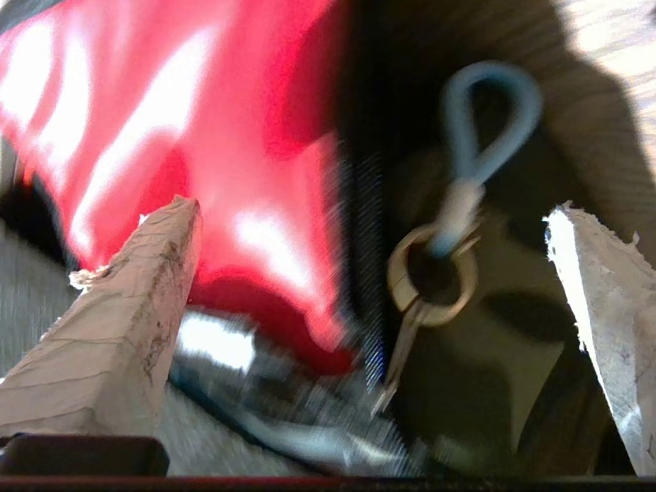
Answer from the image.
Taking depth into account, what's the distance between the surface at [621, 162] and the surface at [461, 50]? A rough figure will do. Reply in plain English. The estimated distance from the surface at [461, 50] to the surface at [621, 162] is 9 cm.
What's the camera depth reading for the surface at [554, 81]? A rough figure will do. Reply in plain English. The camera is separated from the surface at [554, 81] by 19 cm.
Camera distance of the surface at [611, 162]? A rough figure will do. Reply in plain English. The range from the camera to the surface at [611, 162] is 21 cm.
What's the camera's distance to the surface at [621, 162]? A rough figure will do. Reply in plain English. The picture puts the surface at [621, 162] at a depth of 21 cm.
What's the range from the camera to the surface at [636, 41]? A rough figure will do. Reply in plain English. The surface at [636, 41] sits 17 cm from the camera.
